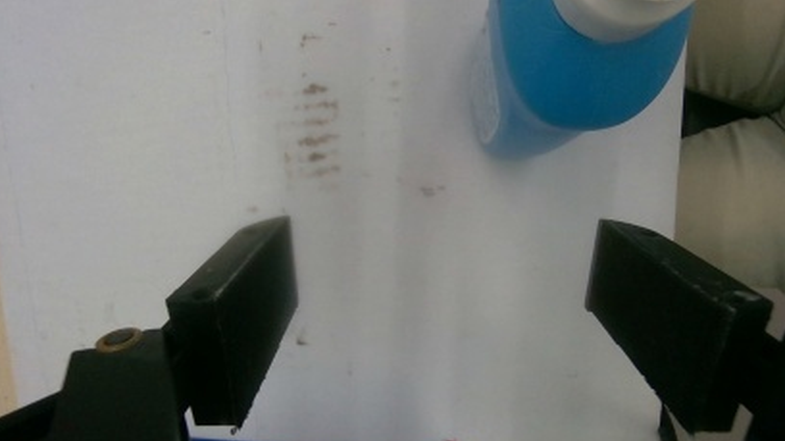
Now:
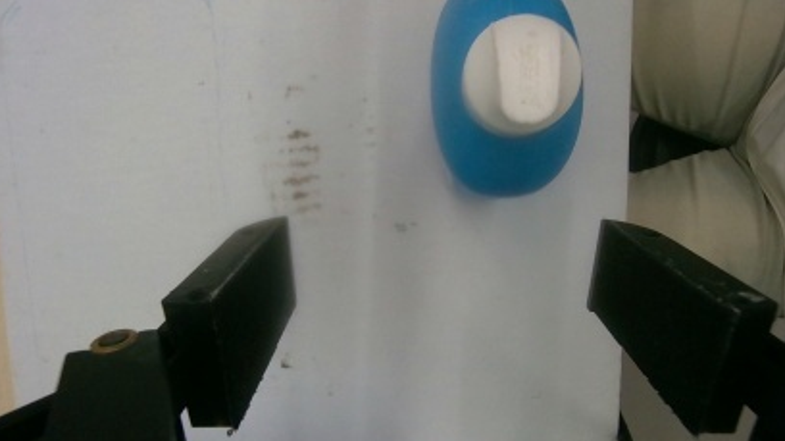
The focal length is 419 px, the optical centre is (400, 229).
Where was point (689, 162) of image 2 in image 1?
[729, 131]
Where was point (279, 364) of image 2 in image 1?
[295, 341]
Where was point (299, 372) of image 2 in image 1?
[315, 350]
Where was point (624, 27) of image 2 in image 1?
out of view
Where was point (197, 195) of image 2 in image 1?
[203, 157]
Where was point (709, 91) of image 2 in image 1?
[756, 51]
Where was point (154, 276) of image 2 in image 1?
[158, 246]
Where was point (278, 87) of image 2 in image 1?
[292, 36]
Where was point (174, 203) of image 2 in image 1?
[178, 166]
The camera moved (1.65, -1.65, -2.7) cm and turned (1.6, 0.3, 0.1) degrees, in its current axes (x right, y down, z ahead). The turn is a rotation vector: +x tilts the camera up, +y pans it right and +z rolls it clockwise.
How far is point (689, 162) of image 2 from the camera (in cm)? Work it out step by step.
Match in image 1: (729, 131)
Lens distortion: small
Corrected for the turn = (729, 131) rotated by (-1.6, -0.3, -0.1) degrees = (723, 143)
Disparity in x = 723 − 689 = 34 px
Pixels from centre = 723 − 400 = 323 px
Depth = (focal length × move right − pixels from centre × move ahead) ÷ disparity = (419 × 1.65 − 323 × (-2.7)) ÷ 34 = (691.35 − (-872.1)) ÷ 34 = 1563.45 ÷ 34 = 46.0 cm
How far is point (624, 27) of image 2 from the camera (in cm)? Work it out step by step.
Match in image 1: out of view, so can't triangulate
Estimated depth ≈ 28.5 cm
